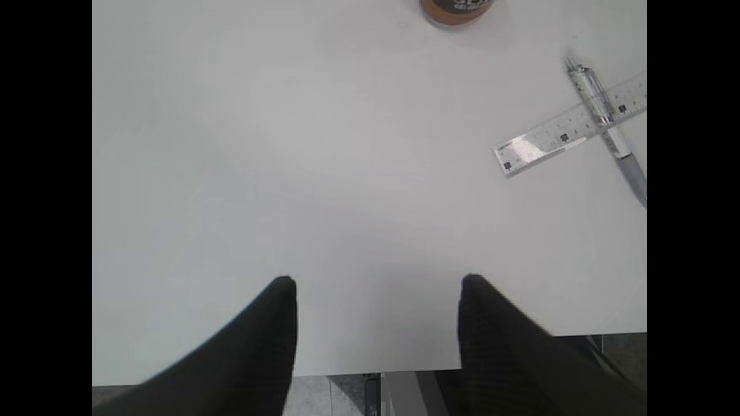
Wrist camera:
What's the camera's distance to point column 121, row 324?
From where the picture was taken, point column 121, row 324 is about 35.4cm away.

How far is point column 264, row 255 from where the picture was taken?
Measured from the camera, point column 264, row 255 is 35.3cm away.

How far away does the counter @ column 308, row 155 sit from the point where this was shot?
The counter @ column 308, row 155 has a depth from the camera of 35.0cm.

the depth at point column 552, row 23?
The z-distance from the camera to point column 552, row 23 is 35.0cm.

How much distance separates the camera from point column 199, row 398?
The camera sees point column 199, row 398 at a depth of 6.5cm.

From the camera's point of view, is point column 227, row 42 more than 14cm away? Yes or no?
yes

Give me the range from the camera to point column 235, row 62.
The picture puts point column 235, row 62 at a depth of 34.3cm.

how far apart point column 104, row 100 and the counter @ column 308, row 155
From point column 104, row 100 to the counter @ column 308, row 155 it is 16.6cm.

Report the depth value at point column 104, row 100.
From the viewpoint of this photo, point column 104, row 100 is 34.2cm away.

